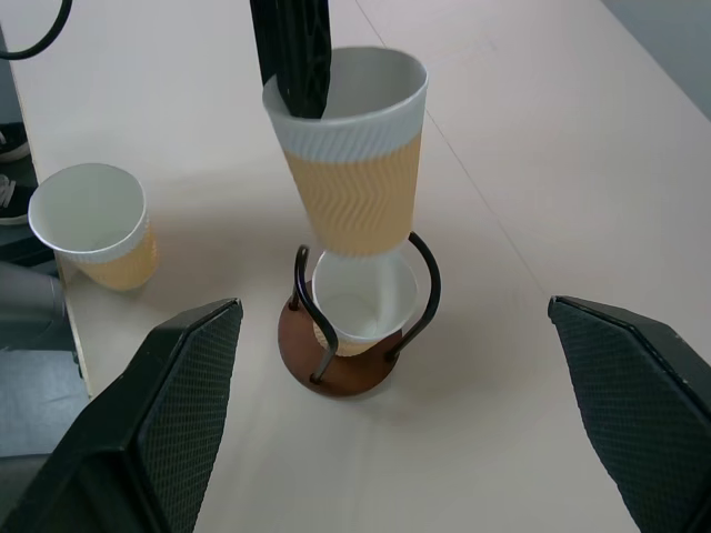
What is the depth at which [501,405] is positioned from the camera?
0.355m

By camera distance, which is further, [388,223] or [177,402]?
[388,223]

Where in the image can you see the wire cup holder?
[302, 353]

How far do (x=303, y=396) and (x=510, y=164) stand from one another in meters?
0.325

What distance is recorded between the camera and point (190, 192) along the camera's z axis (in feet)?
1.292

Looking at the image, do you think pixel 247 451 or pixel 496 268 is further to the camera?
pixel 496 268

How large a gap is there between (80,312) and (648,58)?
0.762m

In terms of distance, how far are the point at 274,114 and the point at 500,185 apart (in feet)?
1.137

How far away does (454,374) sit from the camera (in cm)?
36.0

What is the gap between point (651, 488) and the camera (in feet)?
0.226

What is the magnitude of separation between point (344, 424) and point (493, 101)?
399mm

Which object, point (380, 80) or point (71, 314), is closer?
point (380, 80)

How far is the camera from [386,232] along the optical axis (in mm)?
211

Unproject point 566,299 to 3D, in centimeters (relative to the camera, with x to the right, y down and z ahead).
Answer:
(4.9, 0.7, 9.9)

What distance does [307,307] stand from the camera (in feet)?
0.794

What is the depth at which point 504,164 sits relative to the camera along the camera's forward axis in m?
0.471

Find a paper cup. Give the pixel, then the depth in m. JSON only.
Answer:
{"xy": [353, 156], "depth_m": 0.166}

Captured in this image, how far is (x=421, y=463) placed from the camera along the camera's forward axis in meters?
0.329

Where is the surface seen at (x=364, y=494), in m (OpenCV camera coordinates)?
(0.011, 0.165, 0.314)
